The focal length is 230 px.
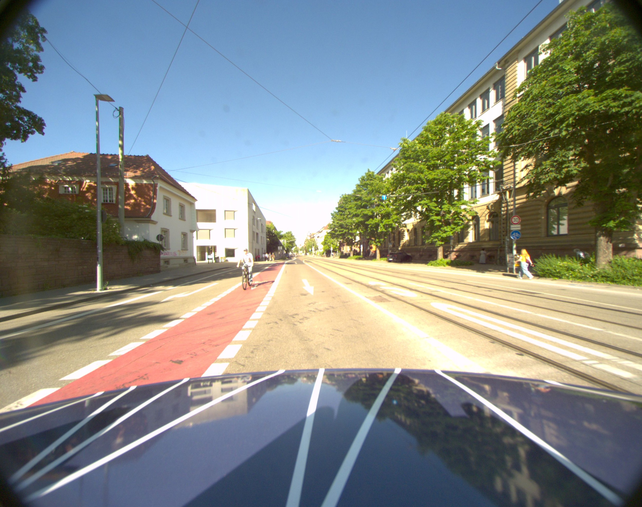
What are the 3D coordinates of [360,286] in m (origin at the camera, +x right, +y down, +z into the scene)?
(1.81, 1.46, 10.78)

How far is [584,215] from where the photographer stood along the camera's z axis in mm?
15408

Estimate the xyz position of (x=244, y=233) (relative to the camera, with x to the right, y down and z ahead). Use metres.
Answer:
(-14.37, -4.15, 41.62)

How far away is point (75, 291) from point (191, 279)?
230 inches

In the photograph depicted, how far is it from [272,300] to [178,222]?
20.8 meters

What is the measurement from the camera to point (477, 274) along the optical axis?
1606cm

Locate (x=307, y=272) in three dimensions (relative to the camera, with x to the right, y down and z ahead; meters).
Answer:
(-1.28, 1.37, 19.17)

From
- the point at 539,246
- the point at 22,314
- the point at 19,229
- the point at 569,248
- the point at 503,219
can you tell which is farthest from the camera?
the point at 503,219

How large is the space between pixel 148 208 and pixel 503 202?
31.7 metres

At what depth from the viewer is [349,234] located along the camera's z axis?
167 feet

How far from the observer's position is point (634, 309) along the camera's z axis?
617 centimetres

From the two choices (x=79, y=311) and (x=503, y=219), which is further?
(x=503, y=219)

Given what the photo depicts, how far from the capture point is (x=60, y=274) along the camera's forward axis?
10.5m

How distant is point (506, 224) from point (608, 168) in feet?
39.2

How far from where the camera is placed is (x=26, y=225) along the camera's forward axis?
9881 mm

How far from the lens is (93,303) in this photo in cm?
872

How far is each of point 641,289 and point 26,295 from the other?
2472 centimetres

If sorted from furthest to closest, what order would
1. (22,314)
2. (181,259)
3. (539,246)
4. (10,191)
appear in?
1. (181,259)
2. (539,246)
3. (10,191)
4. (22,314)

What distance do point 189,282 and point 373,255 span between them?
50128mm

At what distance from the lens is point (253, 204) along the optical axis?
153 ft

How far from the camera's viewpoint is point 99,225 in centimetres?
992

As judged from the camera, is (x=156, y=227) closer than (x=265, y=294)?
No

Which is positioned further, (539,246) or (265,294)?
(539,246)
